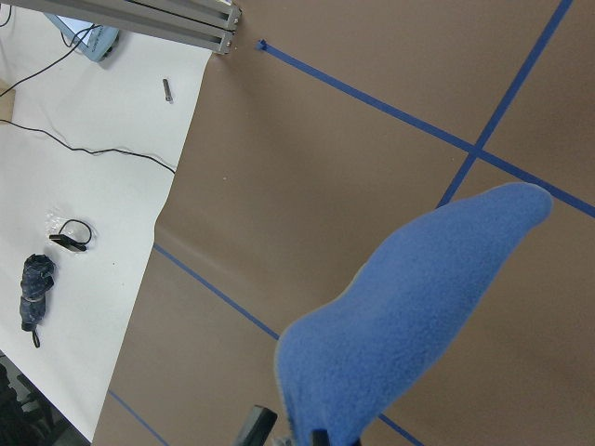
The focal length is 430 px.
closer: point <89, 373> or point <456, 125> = point <456, 125>
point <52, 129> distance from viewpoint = 101.4 cm
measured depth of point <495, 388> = 55.8 cm
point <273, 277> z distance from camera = 68.3 cm
